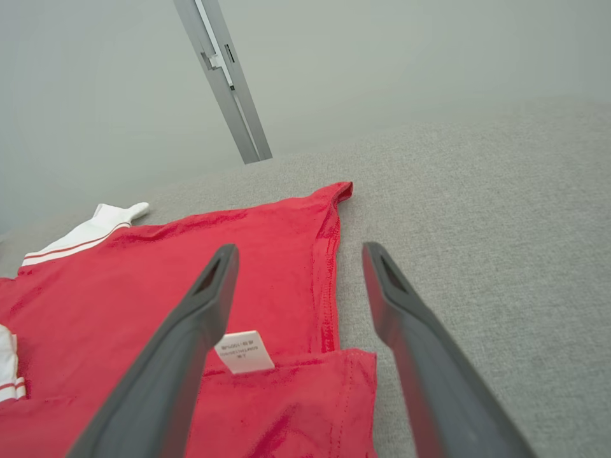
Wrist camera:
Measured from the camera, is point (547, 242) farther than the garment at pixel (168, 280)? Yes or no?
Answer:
no
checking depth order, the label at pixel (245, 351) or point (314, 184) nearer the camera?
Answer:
the label at pixel (245, 351)
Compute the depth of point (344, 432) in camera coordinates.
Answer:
approx. 14.2 cm
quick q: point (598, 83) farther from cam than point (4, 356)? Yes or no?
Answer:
yes
